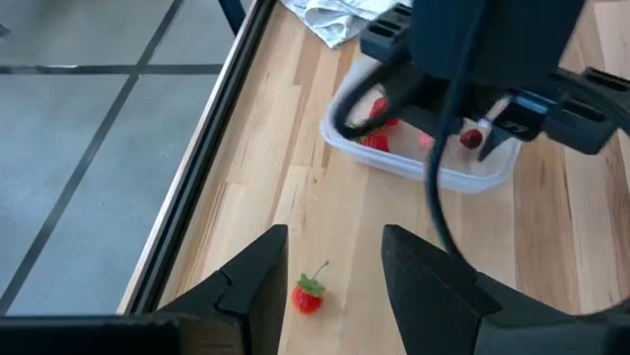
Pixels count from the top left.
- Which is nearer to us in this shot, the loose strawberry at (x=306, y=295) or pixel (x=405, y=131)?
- the loose strawberry at (x=306, y=295)
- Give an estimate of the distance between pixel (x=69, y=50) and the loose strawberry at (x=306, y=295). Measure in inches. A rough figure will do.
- 106 in
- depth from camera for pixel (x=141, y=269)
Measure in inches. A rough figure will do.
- 14 in
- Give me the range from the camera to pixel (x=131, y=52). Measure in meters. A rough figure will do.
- 2.14 m
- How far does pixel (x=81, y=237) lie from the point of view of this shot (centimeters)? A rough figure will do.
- 153 cm
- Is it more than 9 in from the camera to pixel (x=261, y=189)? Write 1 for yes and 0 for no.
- 1
